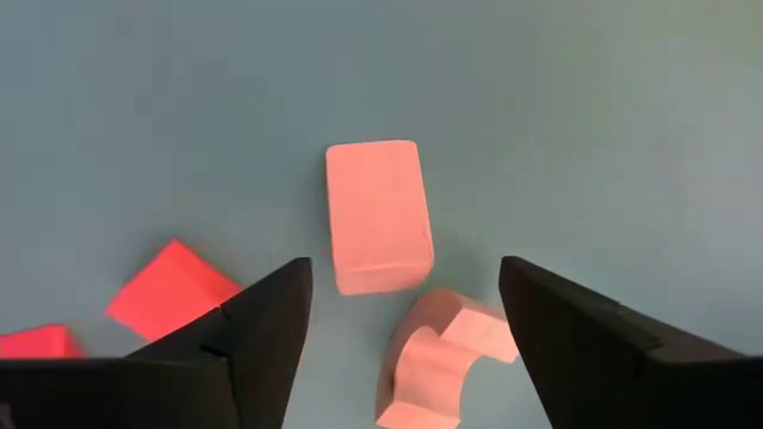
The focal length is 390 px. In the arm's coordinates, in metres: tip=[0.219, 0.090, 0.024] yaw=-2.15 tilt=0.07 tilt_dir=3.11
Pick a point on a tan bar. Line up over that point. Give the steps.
Tan bar: pixel (378, 232)
Spot straight below the gripper: (411, 255)
Gap right in the image ≈ -0.010 m
Gap up in the image ≈ 0.006 m
Image right, in the arm's axes = (cos(yaw), sin(yaw)) = (cos(-2.15), sin(-2.15)) = (-0.547, -0.837)
Image up, in the arm's axes = (-sin(yaw), cos(yaw)) = (0.837, -0.547)
Move = gap right · image right + gap up · image up = -0.010 · (-0.547, -0.837) + 0.006 · (0.837, -0.547) = (0.010, 0.005) m
Goal = tip + move = (0.219, 0.090) + (0.010, 0.005) = (0.229, 0.095) m
Distance to move = √(0.010² + 0.005²) = 0.011 m
Lined up before the move (within 0.02 m)? 0.011 < 0.02, so yes
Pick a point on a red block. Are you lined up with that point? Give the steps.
Red block: pixel (165, 290)
Spot straight below the gripper: (411, 255)
Gap right in the image ≈ -0.081 m
Gap up in the image ≈ -0.016 m
Image right, in the arm's axes = (cos(yaw), sin(yaw)) = (cos(-2.15), sin(-2.15)) = (-0.547, -0.837)
Image up, in the arm's axes = (-sin(yaw), cos(yaw)) = (0.837, -0.547)
Move = gap right · image right + gap up · image up = -0.081 · (-0.547, -0.837) + (-0.016) · (0.837, -0.547) = (0.031, 0.077) m
Goal = tip + move = (0.219, 0.090) + (0.031, 0.077) = (0.250, 0.167) m
Distance to move = √(0.031² + 0.077²) = 0.083 m
Lined up (within 0.02 m)? 0.083 ≥ 0.02, so no
